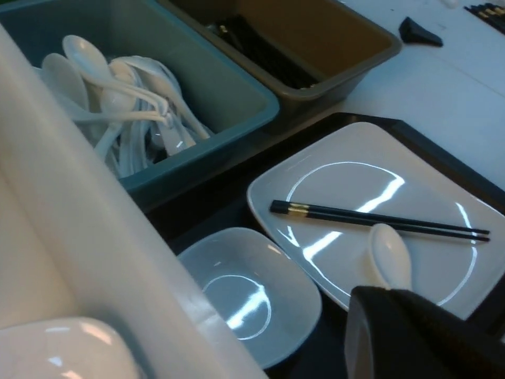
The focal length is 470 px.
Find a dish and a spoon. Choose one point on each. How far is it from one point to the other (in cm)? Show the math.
Dish: pixel (262, 293), depth: about 44.8 cm
Spoon: pixel (388, 251), depth: about 48.1 cm
Offset in the image plane: about 13.6 cm
Depth offset = 48.1 - 44.8 = 3.3 cm
Distance = sqrt(offset in the image plane^2 + depth offset^2) = sqrt(13.6^2 + 3.3^2) = 14.0 cm
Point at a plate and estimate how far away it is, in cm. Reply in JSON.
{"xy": [358, 172], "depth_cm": 58.0}
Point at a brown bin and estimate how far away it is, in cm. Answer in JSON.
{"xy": [327, 38], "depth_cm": 69.8}
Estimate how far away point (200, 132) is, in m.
0.540
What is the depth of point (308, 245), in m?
0.499
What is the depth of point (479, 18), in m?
0.951
